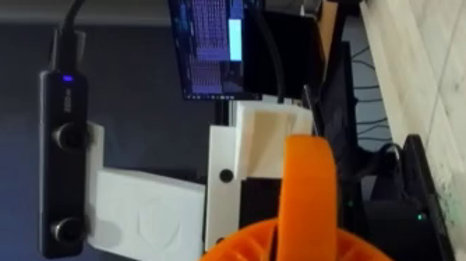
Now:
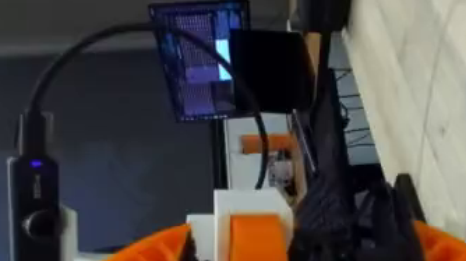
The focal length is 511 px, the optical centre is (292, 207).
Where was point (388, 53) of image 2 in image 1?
[407, 19]
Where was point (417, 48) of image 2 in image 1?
[438, 10]
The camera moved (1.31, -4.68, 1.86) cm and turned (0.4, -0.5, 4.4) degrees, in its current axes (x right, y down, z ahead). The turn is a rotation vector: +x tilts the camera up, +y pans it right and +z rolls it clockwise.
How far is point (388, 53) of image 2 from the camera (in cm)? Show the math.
Same point in image 1: (407, 19)
Lens distortion: small
Corrected for the turn = (407, 19) rotated by (-0.4, 0.5, -4.4) degrees = (397, 14)
Disparity in y = 14 - 53 = -39 px
Pixels from centre = 14 - 207 = -193 px
Depth = (focal length * move down - pixels from centre * move ahead) / disparity = (511 * (-4.68) - (-193) * 1.86) / (-39) = (-2391.48 - (-358.98)) / (-39) = -2032.5 / (-39) = 52.1 cm
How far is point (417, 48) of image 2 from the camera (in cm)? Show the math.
Same point in image 1: (438, 10)
Lens distortion: small
Corrected for the turn = (438, 10) rotated by (-0.4, 0.5, -4.4) degrees = (427, 3)
Disparity in y = 3 - 48 = -45 px
Pixels from centre = 3 - 207 = -204 px
Depth = (focal length * move down - pixels from centre * move ahead) / disparity = (511 * (-4.68) - (-204) * 1.86) / (-45) = (-2391.48 - (-379.44)) / (-45) = -2012.04 / (-45) = 44.7 cm
